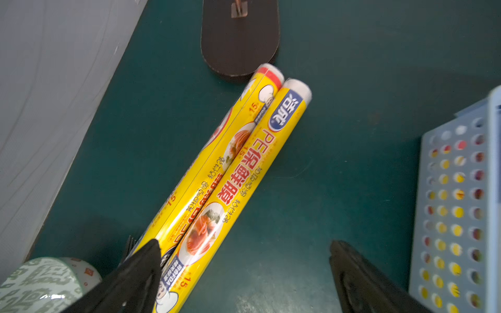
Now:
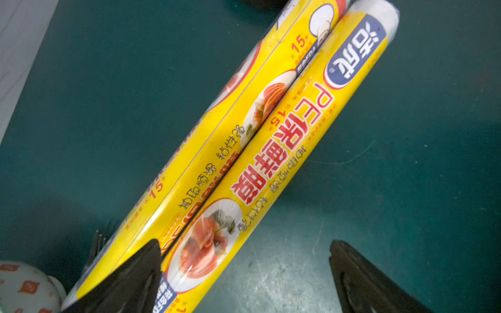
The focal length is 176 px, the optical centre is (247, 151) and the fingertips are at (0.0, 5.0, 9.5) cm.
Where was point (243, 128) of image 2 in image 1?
[223, 159]
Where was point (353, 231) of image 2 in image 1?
[304, 222]
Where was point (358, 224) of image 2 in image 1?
[307, 217]
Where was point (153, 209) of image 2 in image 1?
[170, 212]
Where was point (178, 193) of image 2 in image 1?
[185, 201]
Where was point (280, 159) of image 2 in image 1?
[245, 175]
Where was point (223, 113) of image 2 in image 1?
[211, 150]
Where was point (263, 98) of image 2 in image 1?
[235, 140]
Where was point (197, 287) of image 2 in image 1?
[198, 261]
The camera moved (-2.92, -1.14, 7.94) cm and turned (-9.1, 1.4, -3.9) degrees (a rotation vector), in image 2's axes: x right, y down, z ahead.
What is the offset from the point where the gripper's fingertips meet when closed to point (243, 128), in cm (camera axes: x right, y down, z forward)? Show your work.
In image 1: (223, 159)
Lens distortion: small
With the camera's turn undone = (223, 159) rotated by (9.1, -1.4, 3.9) degrees = (219, 129)
Shift in x = 219 - 243 = -24 px
Pixels from centre = 219 - 247 = -28 px
Depth = (focal length * move right - pixels from centre * move ahead) / shift = (176 * (-2.92) - (-28) * 7.94) / (-24) = (-513.92 - (-222.32)) / (-24) = -291.6 / (-24) = 12.2 cm
Right of the camera ≈ -0.3 cm
Down from the camera ≈ -1.4 cm
Offset = (right, down, depth) - fingertips = (-0.3, -1.4, 12.2) - (0.0, 5.0, 9.5) = (-0.3, -6.4, 2.7) cm
Between the fingers? no
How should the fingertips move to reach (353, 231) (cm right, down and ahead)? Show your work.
In image 1: (304, 222)
Lens distortion: small
With the camera's turn undone = (304, 222) rotated by (9.1, -1.4, 3.9) degrees = (293, 194)
Shift in x = 293 - 353 = -60 px
Pixels from centre = 293 - 247 = 46 px
Depth = (focal length * move right - pixels from centre * move ahead) / shift = (176 * (-2.92) - 46 * 7.94) / (-60) = (-513.92 - 365.24) / (-60) = -879.16 / (-60) = 14.7 cm
Right of the camera ≈ 8.9 cm
Down from the camera ≈ 6.3 cm
Offset = (right, down, depth) - fingertips = (8.9, 6.3, 14.7) - (0.0, 5.0, 9.5) = (8.9, 1.3, 5.2) cm
Between the fingers? no
